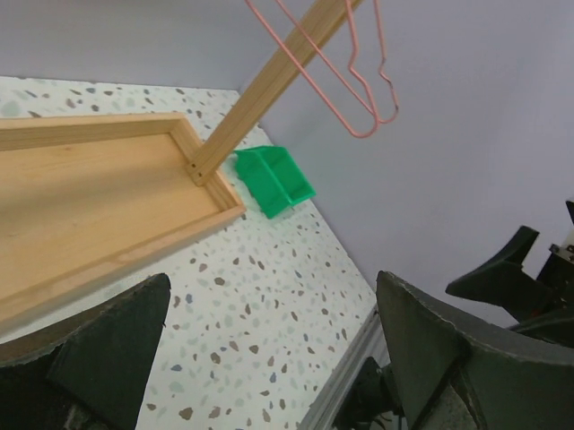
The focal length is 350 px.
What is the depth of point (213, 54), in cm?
79.2
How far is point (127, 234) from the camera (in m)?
0.525
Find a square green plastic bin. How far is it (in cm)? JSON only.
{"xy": [267, 169], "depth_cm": 75.5}
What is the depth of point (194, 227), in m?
0.564
